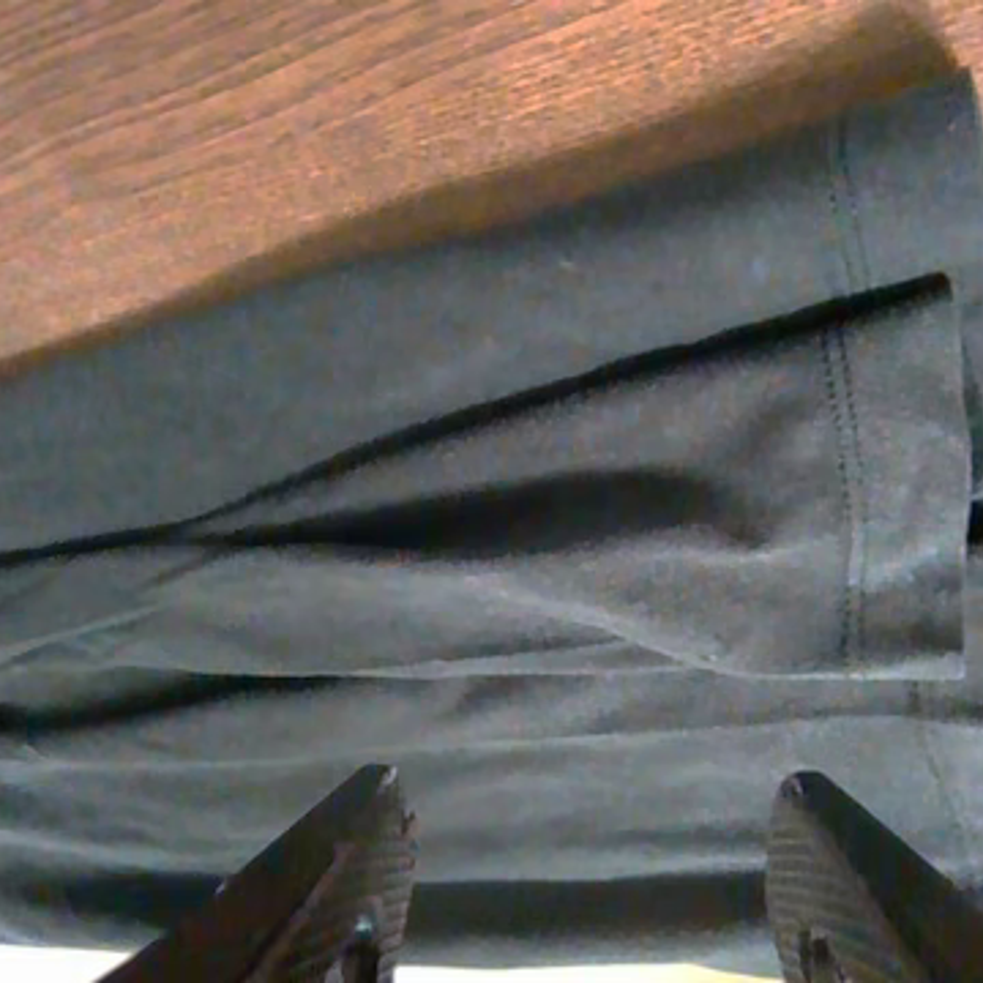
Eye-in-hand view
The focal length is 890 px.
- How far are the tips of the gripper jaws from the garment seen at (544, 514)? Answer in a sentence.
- The gap from the gripper tips to the garment seen at (544, 514) is around 120 mm.
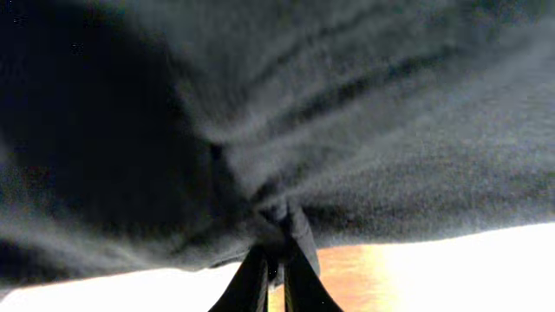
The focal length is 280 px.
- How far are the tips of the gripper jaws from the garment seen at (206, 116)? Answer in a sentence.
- The gap from the gripper tips to the garment seen at (206, 116) is around 52 mm.
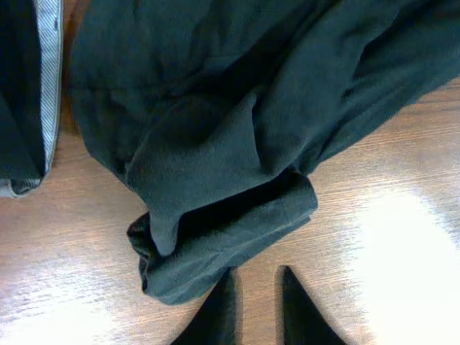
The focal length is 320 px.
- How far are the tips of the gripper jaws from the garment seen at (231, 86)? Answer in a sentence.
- The gap from the gripper tips to the garment seen at (231, 86) is around 219 mm.
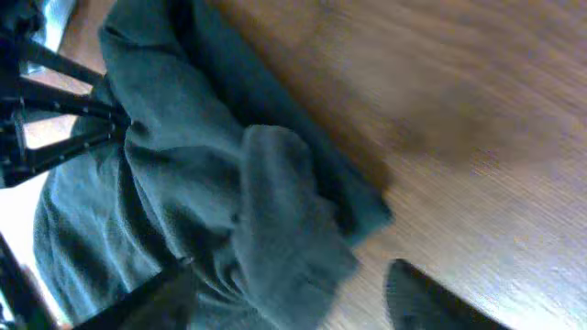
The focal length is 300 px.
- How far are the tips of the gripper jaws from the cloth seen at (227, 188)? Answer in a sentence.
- The gap from the gripper tips to the cloth seen at (227, 188) is around 63 mm.
